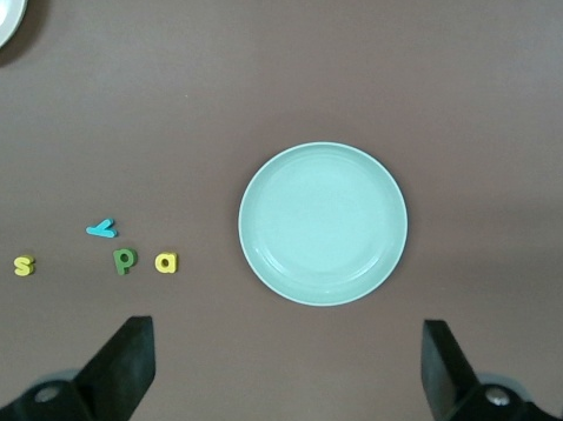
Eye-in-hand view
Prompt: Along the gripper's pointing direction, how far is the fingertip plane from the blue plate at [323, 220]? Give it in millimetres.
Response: 389

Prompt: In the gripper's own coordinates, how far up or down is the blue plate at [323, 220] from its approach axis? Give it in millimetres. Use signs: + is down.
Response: 54

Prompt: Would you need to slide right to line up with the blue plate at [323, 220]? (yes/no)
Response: yes

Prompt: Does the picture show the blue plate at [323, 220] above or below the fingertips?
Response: above

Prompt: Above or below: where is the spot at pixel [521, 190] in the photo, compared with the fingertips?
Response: above

